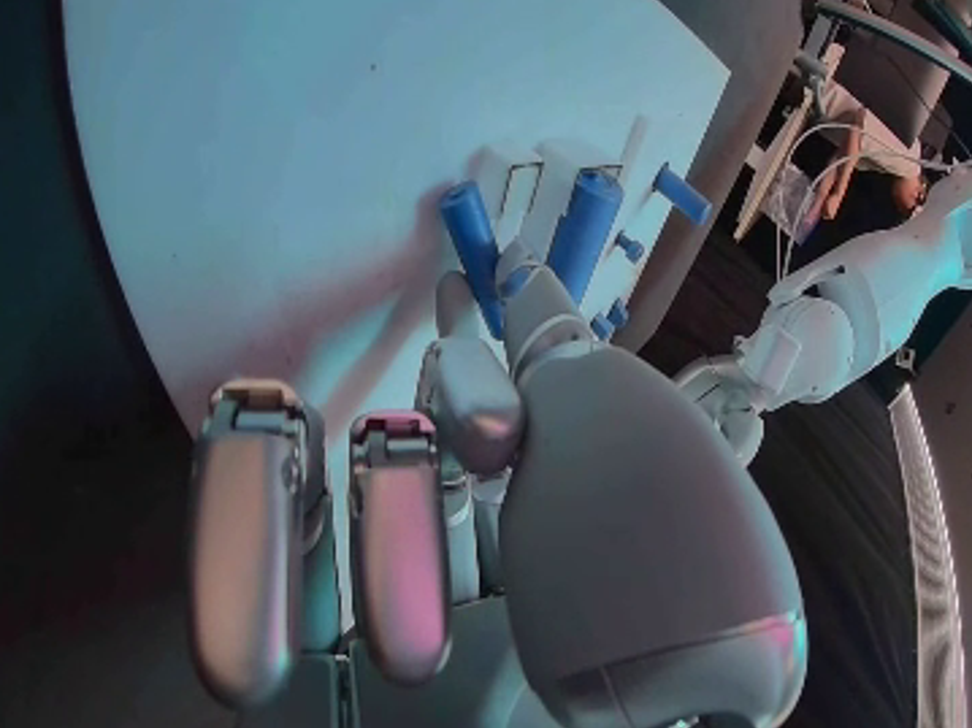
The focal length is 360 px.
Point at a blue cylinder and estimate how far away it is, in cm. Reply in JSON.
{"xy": [597, 198], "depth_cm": 14.1}
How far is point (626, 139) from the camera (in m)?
0.186
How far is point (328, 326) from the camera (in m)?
0.107
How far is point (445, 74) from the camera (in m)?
0.088
